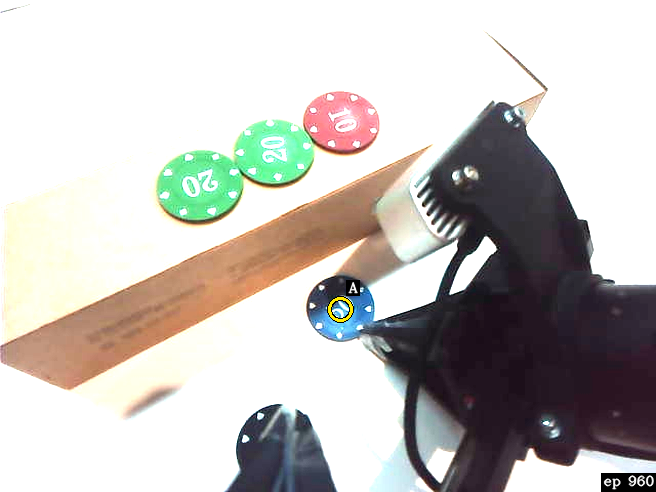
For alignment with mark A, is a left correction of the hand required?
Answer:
No
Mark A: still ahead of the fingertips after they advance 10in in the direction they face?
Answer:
No
